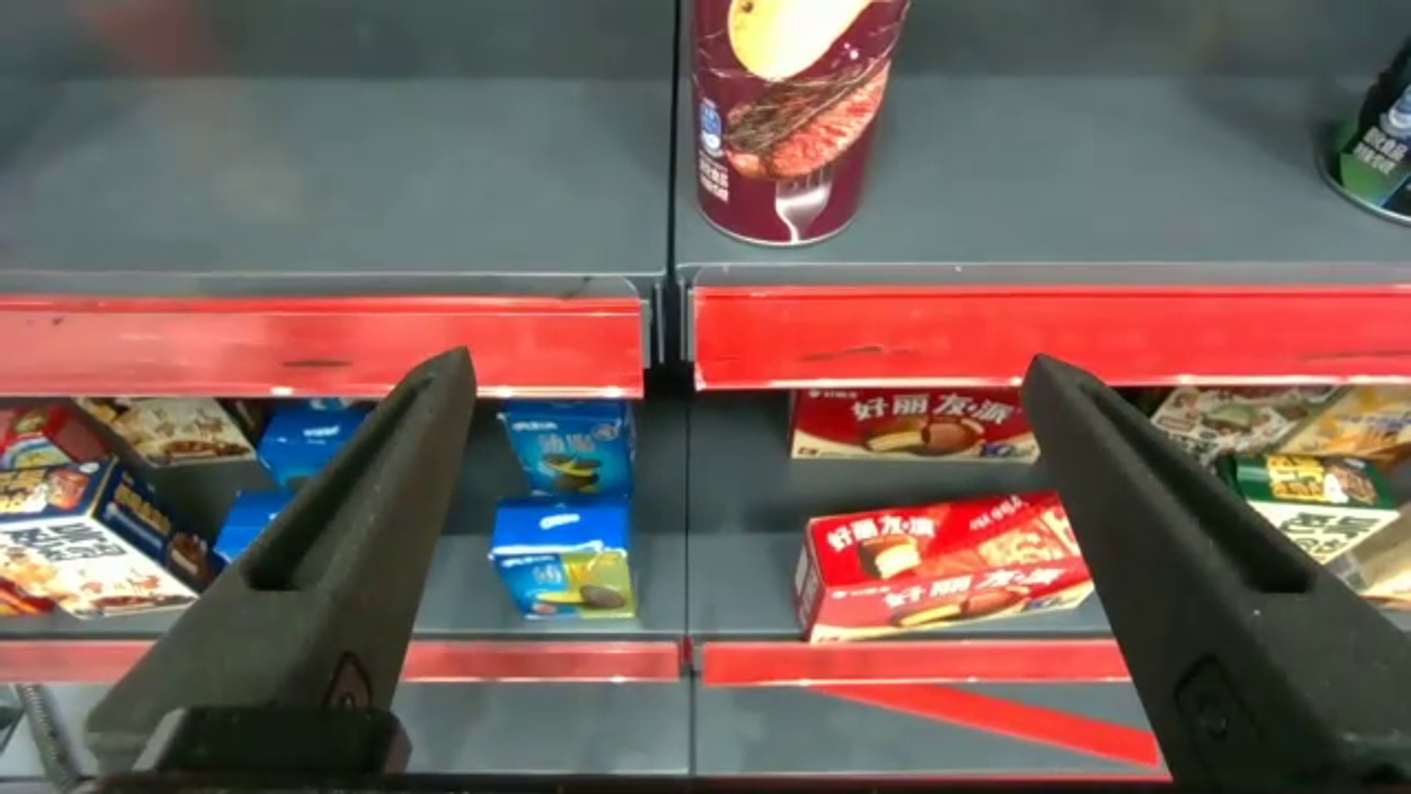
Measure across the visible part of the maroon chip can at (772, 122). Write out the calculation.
True size: about 5.7 cm
Opposite edges: (697, 122), (871, 122)
Size in the image = 871 - 697 = 174 px
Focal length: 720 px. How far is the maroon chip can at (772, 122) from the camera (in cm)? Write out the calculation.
Distance = focal length * true size / size in the image = 720 * 5.7 / 174 = 23.6 cm
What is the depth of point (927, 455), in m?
0.576
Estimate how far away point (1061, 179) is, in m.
0.281
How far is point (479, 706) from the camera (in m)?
0.629
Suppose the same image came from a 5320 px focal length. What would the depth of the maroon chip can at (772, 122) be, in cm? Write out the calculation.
Distance = focal length * true size / size in the image = 5320 * 5.7 / 174 = 174.3 cm
